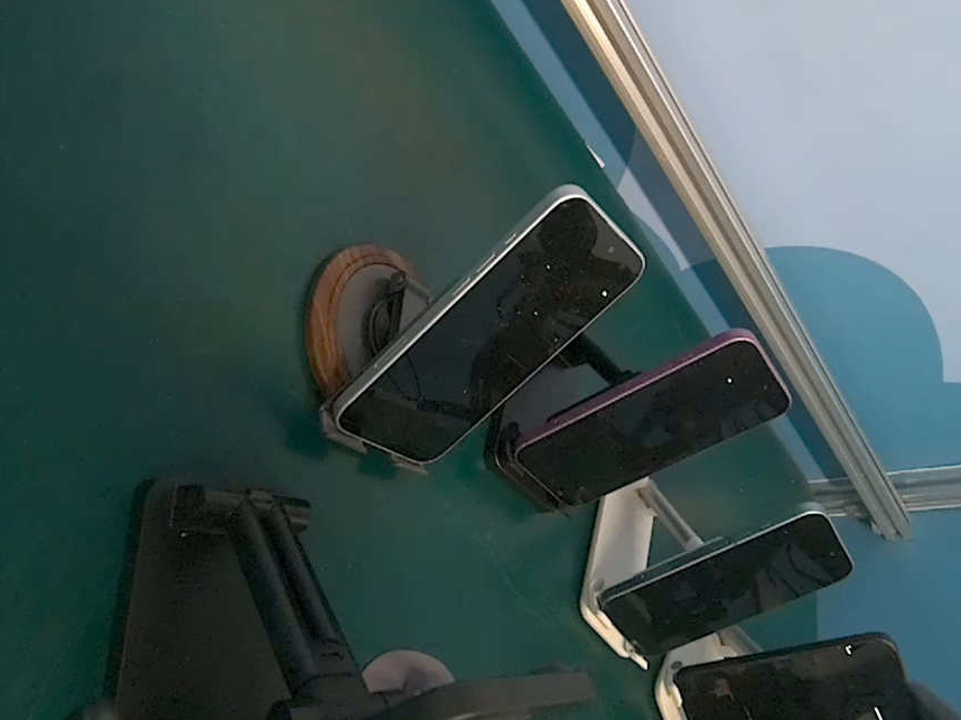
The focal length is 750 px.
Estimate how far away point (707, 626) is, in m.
0.462
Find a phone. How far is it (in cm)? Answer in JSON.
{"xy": [565, 265], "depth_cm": 31.5}
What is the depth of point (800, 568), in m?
0.433
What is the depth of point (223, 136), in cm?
32.4
